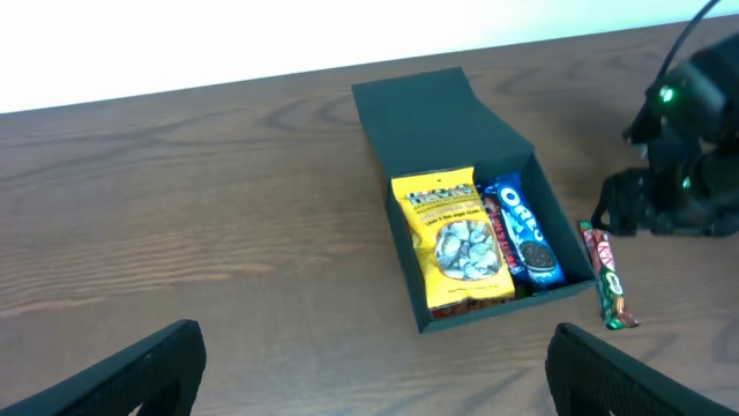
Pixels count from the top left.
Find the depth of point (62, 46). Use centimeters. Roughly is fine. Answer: 56 centimeters.
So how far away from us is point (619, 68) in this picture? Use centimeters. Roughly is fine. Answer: 67 centimeters.
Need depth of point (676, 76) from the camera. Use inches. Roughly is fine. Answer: 11 inches.
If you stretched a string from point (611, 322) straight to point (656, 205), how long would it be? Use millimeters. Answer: 172 millimeters.
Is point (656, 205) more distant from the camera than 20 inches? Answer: Nope.
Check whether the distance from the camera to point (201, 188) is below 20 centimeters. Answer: Nope.
